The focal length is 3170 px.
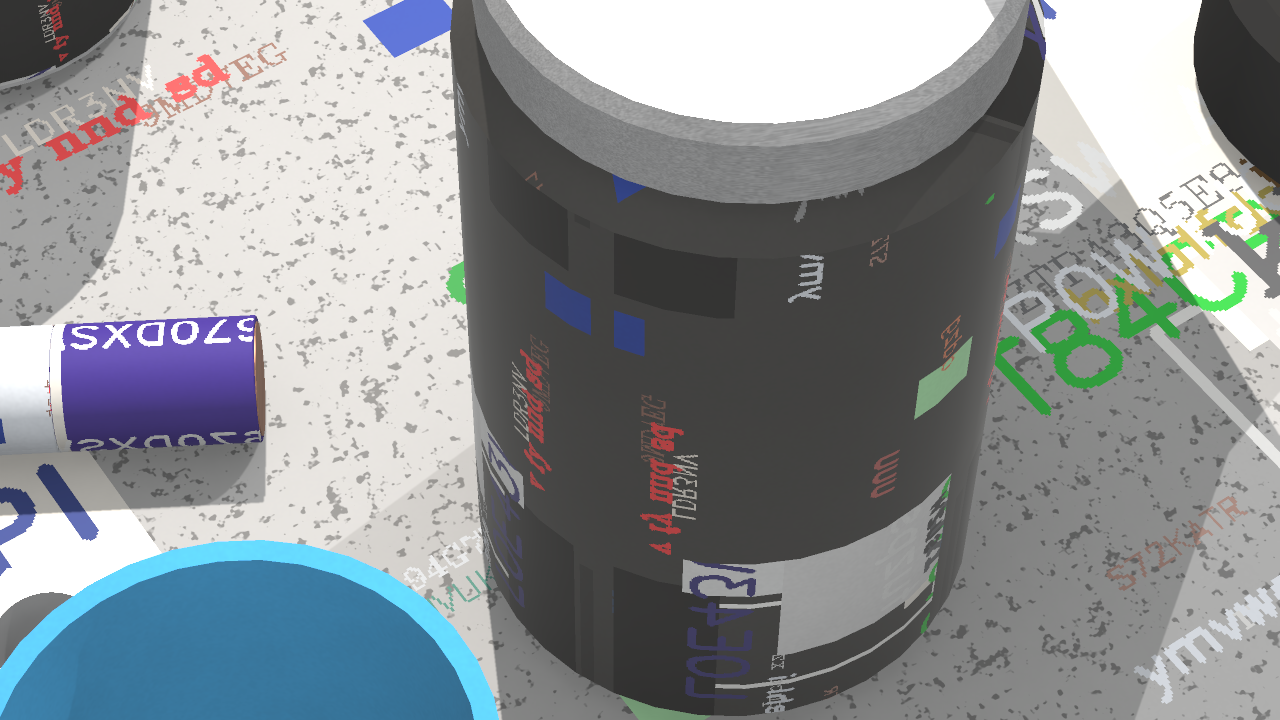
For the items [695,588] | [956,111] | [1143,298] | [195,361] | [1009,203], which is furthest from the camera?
[1143,298]

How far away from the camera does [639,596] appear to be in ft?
1.528

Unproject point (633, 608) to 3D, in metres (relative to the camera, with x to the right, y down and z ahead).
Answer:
(-0.001, 0.037, 0.469)

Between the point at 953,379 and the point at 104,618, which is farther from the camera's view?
the point at 953,379

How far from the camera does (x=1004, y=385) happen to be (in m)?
0.534

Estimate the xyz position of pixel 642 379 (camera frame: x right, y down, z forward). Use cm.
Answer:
(0.0, 0.3, 42.2)

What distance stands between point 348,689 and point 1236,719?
15.4 cm

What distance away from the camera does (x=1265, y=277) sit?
0.548 metres

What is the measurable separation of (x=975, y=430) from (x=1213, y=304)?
95 millimetres

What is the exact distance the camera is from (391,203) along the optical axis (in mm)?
556

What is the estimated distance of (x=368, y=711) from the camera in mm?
418

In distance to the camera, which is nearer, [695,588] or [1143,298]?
[695,588]

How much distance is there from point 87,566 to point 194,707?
0.097m

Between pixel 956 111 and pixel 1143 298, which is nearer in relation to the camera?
pixel 956 111

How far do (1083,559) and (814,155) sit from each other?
14.8 centimetres

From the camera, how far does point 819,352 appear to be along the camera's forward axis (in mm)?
414

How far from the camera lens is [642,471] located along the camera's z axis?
43.9 centimetres

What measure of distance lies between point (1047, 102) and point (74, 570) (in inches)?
7.70

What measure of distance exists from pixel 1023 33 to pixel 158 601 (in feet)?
0.433

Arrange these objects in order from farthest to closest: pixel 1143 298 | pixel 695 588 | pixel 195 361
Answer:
pixel 1143 298
pixel 195 361
pixel 695 588

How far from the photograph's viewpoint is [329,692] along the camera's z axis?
419mm

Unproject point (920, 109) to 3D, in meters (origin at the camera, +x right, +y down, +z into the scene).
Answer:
(0.034, -0.031, 0.388)

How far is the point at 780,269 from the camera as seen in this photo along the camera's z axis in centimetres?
39.9
